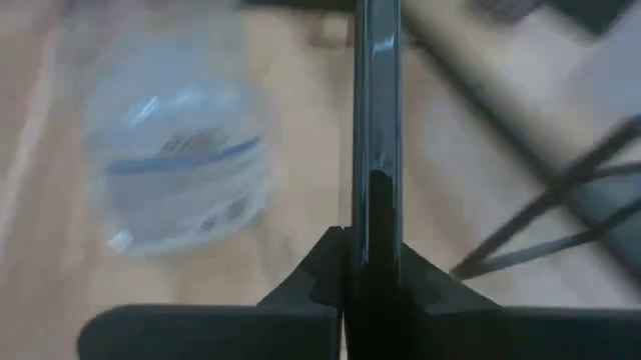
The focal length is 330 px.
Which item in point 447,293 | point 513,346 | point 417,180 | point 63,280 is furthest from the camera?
point 417,180

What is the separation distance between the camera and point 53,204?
0.817 ft

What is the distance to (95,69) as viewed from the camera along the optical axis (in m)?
0.360

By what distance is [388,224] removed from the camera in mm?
64

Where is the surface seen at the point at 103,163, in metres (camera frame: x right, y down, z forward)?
(-0.193, -0.016, 0.284)

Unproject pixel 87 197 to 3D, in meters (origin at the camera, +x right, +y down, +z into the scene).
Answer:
(-0.189, 0.012, 0.260)

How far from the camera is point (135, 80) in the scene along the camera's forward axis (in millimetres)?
366

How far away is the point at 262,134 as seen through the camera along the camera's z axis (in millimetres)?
357

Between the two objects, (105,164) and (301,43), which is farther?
(301,43)

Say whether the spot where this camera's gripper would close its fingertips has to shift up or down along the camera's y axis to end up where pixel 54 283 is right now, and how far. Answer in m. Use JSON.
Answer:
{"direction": "down", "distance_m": 0.049}

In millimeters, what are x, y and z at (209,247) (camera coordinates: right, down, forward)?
(-89, 52, 257)

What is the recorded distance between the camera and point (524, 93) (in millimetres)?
245

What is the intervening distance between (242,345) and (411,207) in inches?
12.60

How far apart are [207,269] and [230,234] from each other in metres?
0.035

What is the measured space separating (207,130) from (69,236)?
0.511ft

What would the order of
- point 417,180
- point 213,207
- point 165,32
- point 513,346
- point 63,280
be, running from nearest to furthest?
point 513,346
point 63,280
point 213,207
point 417,180
point 165,32

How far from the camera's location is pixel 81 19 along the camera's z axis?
41.5 cm

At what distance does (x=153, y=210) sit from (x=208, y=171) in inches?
2.42

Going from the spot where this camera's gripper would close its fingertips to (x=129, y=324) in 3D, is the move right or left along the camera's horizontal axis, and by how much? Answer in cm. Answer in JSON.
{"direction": "left", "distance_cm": 3.1}

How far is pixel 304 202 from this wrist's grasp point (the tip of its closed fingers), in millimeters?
202

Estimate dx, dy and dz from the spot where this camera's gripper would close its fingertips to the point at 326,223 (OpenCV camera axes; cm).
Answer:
(-0.6, 2.0, 19.1)

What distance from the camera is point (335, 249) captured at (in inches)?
3.24

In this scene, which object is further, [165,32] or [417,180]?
[165,32]

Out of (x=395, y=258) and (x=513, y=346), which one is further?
(x=395, y=258)

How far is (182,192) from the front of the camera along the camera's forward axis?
0.932 ft

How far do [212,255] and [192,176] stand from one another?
84 mm

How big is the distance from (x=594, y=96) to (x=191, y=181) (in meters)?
0.324
